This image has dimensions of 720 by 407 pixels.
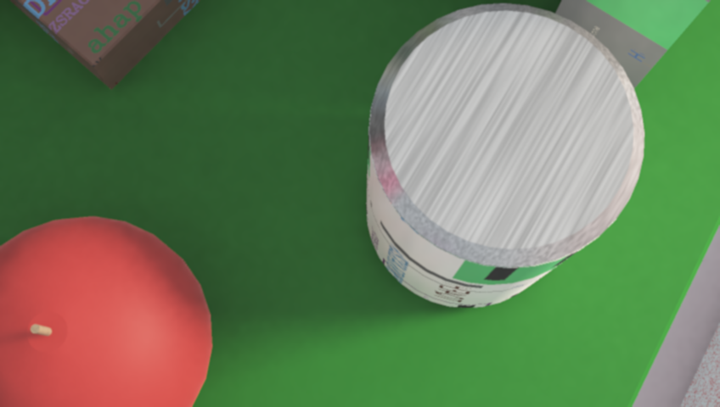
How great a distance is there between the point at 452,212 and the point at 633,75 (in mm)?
113

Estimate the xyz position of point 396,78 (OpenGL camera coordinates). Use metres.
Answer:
(0.010, 0.034, -0.244)

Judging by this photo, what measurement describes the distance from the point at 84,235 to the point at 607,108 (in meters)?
0.160

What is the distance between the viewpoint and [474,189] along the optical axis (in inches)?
9.34

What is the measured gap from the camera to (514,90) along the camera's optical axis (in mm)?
243

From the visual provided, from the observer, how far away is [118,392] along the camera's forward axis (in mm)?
267

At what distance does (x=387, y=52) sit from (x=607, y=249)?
11.5cm

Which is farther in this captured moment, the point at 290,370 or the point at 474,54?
the point at 290,370

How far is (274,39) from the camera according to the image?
364mm

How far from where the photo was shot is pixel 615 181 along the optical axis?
238 mm

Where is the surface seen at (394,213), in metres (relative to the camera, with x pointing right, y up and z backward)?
(0.009, -0.003, -0.246)

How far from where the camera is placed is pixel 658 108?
0.357m

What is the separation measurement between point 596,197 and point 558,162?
0.013 m

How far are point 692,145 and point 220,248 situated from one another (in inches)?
7.35

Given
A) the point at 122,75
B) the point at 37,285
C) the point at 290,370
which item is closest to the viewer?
the point at 37,285

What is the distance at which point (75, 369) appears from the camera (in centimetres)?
26.3

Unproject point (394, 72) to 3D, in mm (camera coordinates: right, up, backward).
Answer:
(9, 35, -246)

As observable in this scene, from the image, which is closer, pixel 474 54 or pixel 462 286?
pixel 474 54

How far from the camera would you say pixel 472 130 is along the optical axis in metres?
0.241

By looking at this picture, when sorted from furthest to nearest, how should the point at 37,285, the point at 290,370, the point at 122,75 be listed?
the point at 122,75 → the point at 290,370 → the point at 37,285

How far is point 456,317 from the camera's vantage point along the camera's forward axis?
0.340 meters

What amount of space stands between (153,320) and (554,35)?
0.143 meters
